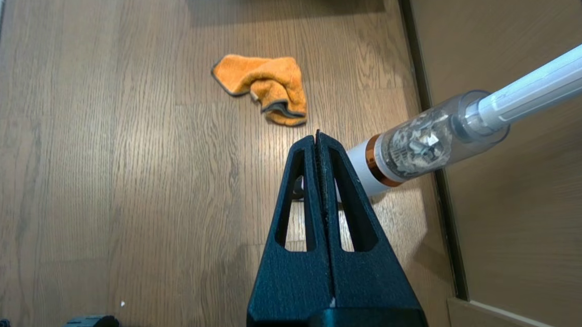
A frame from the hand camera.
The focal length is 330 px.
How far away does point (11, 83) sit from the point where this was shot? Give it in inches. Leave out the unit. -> 27.2
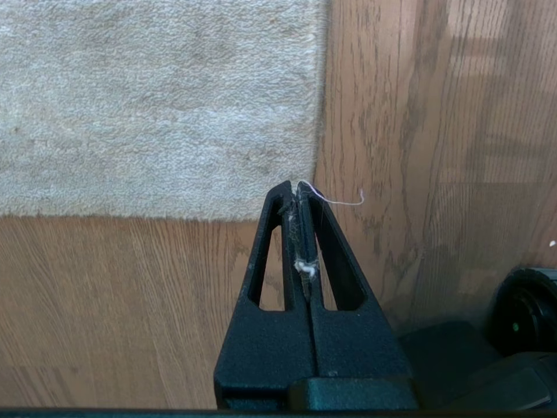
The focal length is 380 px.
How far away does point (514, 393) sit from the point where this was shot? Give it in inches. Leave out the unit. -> 12.6
